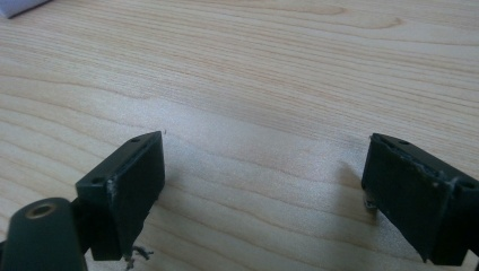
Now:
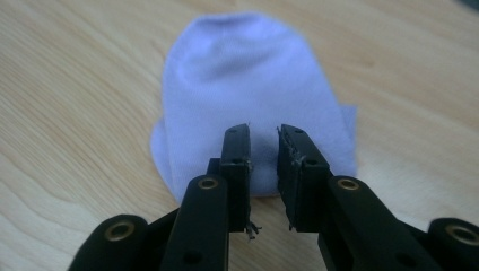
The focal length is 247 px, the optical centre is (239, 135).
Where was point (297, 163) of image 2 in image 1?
on the gripper
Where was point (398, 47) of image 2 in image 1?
out of view
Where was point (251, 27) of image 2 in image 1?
out of view
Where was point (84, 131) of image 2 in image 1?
out of view
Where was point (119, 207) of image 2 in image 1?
out of view
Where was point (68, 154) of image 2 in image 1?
out of view
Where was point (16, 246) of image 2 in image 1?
out of view
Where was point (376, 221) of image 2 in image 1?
on the gripper
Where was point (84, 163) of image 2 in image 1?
out of view
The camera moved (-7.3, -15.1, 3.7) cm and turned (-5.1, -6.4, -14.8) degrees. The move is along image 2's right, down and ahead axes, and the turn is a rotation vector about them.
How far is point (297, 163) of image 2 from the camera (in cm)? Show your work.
In image 1: it moves with the camera, so can't triangulate
Depth ~ 7.6 cm
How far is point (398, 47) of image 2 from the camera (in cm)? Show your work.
In image 1: out of view, so can't triangulate
Depth ~ 15.5 cm
